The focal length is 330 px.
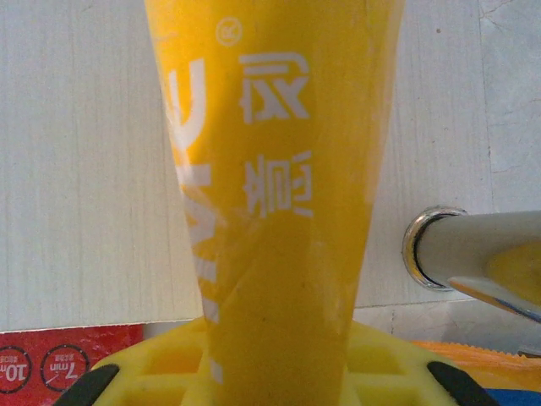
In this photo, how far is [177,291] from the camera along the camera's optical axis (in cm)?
11.8

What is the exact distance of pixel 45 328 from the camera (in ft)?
0.38

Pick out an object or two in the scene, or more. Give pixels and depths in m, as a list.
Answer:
- yellow pack (270, 170): 0.050 m
- metal leg (482, 253): 0.090 m

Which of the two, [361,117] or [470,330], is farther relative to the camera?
[470,330]

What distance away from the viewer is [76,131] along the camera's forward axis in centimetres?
11.8

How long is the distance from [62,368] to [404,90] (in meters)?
0.19

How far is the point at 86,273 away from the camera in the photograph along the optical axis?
0.386 ft

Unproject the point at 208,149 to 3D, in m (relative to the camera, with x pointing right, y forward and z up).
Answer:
(-0.009, 0.052, 0.009)

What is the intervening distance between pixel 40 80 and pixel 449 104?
0.15 metres

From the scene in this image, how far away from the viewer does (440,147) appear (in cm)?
12.4

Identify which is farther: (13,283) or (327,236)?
(13,283)

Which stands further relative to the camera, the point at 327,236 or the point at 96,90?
the point at 96,90

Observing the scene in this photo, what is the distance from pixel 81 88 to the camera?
118 millimetres

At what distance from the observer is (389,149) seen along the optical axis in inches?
4.83

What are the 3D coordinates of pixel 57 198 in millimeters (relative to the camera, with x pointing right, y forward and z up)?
(-74, 117, 2)

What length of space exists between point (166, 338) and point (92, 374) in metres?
0.02

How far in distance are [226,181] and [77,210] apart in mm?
91

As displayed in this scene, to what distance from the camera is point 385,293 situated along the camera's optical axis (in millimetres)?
121
